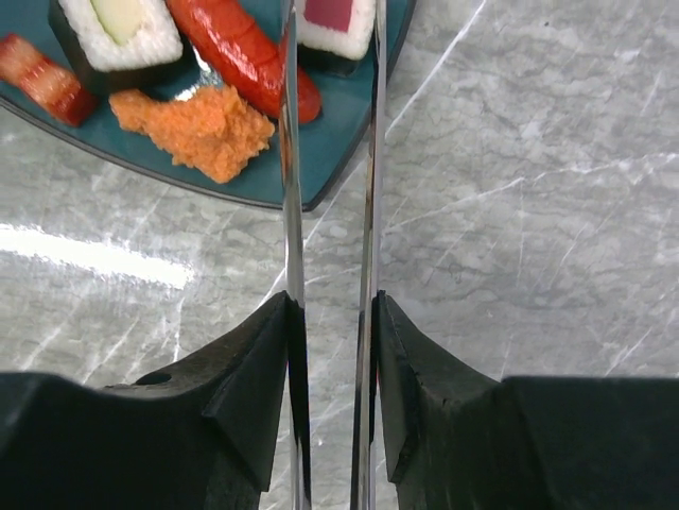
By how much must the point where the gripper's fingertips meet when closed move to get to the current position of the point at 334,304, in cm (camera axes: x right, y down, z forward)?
(-0.2, 1.2, 9.9)

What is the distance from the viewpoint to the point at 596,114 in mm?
257

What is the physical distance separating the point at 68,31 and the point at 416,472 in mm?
197

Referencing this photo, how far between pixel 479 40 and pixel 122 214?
0.219 meters

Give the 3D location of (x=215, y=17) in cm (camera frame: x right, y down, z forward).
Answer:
(-5.6, -10.0, 17.7)

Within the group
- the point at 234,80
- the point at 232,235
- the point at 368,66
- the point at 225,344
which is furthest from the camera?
the point at 232,235

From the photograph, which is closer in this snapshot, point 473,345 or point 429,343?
point 429,343

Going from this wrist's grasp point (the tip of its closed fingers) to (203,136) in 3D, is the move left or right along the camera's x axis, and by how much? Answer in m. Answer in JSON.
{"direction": "left", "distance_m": 0.055}

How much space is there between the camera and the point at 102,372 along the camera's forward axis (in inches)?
9.12

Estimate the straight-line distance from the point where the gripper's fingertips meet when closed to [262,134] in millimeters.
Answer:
88

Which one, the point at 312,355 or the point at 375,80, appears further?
the point at 312,355

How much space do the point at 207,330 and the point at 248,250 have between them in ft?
0.172

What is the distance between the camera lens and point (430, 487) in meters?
0.064

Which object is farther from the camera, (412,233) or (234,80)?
(412,233)

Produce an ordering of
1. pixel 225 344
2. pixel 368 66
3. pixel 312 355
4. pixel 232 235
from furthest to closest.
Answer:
pixel 312 355 → pixel 232 235 → pixel 368 66 → pixel 225 344

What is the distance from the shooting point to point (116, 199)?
21.7 centimetres

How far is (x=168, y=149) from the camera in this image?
7.34 inches

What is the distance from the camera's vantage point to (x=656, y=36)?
0.254 metres

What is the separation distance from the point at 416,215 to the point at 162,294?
0.151 metres

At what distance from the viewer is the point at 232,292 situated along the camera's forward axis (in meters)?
0.237

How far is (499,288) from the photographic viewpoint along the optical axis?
0.266 metres

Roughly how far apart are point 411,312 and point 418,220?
0.057m

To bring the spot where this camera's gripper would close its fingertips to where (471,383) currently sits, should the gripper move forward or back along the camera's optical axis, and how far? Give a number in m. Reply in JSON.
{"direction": "back", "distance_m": 0.076}

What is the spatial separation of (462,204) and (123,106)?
18.5 cm

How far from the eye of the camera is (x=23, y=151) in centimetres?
20.6

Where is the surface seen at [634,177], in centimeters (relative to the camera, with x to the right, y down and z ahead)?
(18.8, -4.9, 26.9)

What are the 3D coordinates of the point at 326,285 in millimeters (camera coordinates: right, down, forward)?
(-12, 19, 246)
